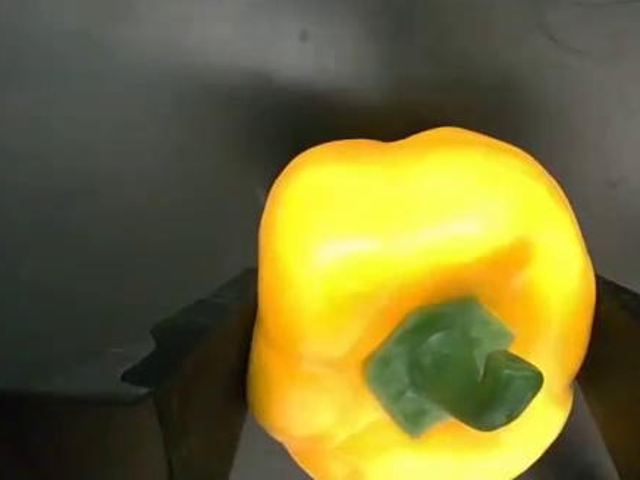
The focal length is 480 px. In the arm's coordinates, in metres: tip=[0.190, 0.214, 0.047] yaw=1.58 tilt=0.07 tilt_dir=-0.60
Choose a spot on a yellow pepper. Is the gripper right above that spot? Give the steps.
Yellow pepper: pixel (417, 297)
Spot straight below the gripper: (426, 296)
Gap right in the picture ≈ -0.003 m
Gap up in the picture ≈ 0.014 m
Picture right, in the arm's axes = (cos(yaw), sin(yaw)) = (cos(1.58), sin(1.58)) = (-0.009, 1.000)
Picture up, in the arm's axes = (-sin(yaw), cos(yaw)) = (-1.000, -0.009)
Move = gap right · picture right + gap up · picture up = -0.003 · (-0.009, 1.000) + 0.014 · (-1.000, -0.009) = (-0.014, -0.003) m
Target = tip + move = (0.190, 0.214) + (-0.014, -0.003) = (0.176, 0.211) m
Distance to move = √((-0.014)² + (-0.003)²) = 0.014 m
Lined up (within 0.02 m)? 0.014 < 0.02, so yes
